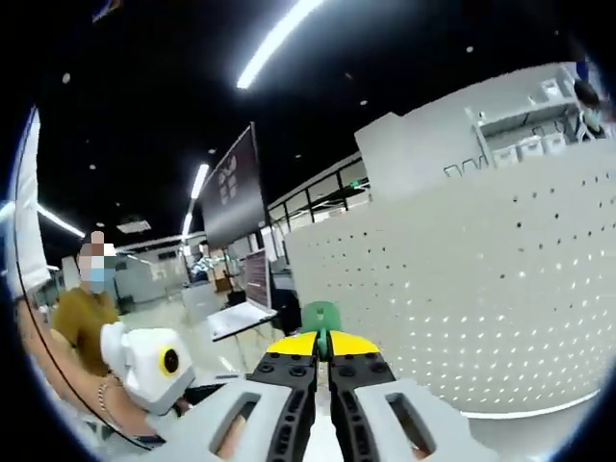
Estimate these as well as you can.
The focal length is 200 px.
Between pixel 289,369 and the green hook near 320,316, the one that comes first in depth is pixel 289,369.
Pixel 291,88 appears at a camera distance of one hundred eighty-six centimetres.
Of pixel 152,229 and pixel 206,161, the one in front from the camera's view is pixel 206,161.
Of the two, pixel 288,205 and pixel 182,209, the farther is pixel 288,205.
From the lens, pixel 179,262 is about four hundred fifty-three centimetres away.
